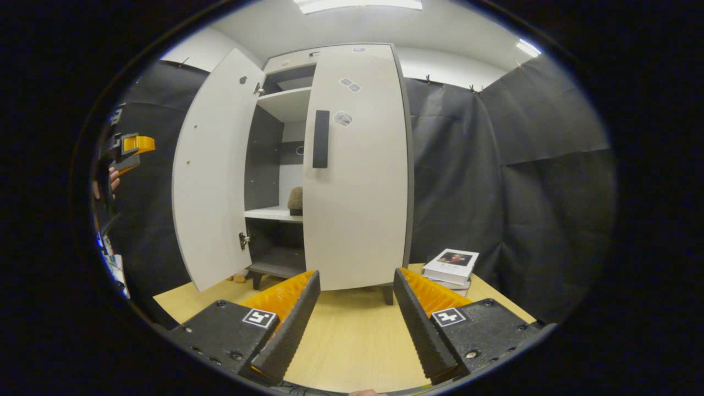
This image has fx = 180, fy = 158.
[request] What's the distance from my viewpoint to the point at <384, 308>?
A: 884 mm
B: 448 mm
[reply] B
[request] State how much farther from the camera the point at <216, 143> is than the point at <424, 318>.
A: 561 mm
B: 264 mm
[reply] B
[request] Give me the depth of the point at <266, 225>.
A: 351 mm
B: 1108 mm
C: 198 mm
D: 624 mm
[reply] D
